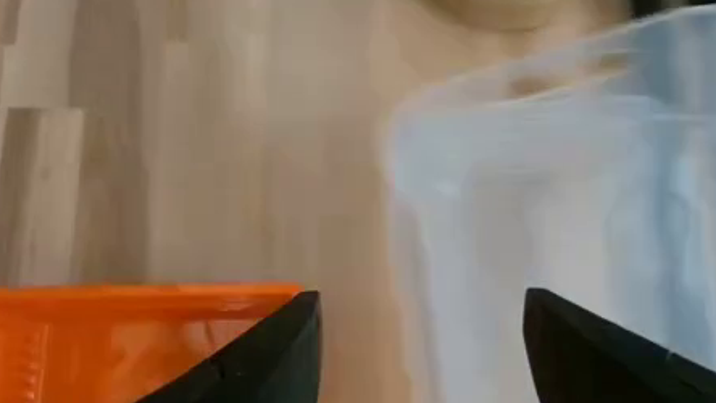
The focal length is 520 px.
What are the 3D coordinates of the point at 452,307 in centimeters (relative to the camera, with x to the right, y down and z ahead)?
(5.7, 6.4, 31.2)

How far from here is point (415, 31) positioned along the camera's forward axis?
359 mm

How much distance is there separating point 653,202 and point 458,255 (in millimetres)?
137

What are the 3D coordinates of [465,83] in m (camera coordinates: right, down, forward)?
(0.072, -0.079, 0.351)

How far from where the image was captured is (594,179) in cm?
33.8

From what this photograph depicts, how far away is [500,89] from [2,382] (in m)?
0.323

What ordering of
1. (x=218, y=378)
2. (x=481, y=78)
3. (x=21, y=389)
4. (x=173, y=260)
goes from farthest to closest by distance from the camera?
(x=481, y=78) > (x=173, y=260) > (x=21, y=389) > (x=218, y=378)

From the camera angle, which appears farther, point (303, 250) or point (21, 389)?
point (303, 250)

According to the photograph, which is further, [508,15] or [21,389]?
[508,15]

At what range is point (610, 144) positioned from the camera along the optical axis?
13.58 inches

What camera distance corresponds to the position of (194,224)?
313mm

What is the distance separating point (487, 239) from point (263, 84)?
6.80 inches

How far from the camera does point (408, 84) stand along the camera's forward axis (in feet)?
1.141

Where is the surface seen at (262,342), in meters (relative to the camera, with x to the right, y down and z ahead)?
(-0.014, 0.021, 0.079)

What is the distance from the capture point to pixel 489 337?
0.308 metres

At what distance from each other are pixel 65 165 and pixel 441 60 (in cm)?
24.4

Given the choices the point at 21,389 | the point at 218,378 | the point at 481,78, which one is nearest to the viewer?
the point at 218,378

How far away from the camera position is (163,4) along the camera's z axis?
0.350m

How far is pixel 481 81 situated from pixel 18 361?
30.8cm

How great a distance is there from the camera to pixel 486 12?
1.145ft

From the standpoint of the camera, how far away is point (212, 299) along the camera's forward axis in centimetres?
24.3

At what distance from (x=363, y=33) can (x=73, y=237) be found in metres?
0.220

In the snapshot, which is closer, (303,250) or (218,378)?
(218,378)
